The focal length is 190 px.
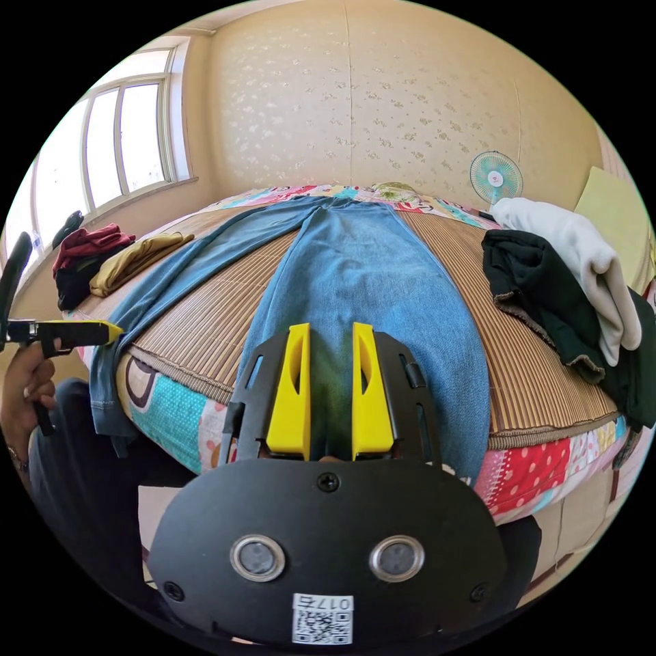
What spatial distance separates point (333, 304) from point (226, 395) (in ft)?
0.386

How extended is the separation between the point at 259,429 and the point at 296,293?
14.2 centimetres

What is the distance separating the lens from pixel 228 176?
3.849 ft

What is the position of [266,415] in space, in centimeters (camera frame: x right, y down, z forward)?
(-2.5, 3.1, 6.9)

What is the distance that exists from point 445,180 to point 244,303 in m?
1.533

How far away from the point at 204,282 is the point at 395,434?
0.284 m

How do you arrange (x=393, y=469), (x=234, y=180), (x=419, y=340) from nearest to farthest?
1. (x=393, y=469)
2. (x=419, y=340)
3. (x=234, y=180)

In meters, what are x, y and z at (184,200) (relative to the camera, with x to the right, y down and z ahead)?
(-1.150, -1.052, 1.016)

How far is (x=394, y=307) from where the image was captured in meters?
0.172

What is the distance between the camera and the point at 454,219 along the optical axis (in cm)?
56.6

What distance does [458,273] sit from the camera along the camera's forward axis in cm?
25.5

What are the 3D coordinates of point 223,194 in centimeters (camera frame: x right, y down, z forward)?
(-95.3, -125.0, 128.2)

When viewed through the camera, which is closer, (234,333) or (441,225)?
(234,333)

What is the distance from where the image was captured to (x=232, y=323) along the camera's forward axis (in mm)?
170

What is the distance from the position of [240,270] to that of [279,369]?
220mm

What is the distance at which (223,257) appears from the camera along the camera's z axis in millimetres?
283

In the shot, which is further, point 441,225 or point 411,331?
point 441,225

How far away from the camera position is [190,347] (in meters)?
0.147

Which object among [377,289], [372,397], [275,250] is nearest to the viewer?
[372,397]

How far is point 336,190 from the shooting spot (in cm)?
98.5

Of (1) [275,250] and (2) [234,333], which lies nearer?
(2) [234,333]

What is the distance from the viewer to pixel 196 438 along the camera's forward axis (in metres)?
0.106

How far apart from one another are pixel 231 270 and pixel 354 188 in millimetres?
1216
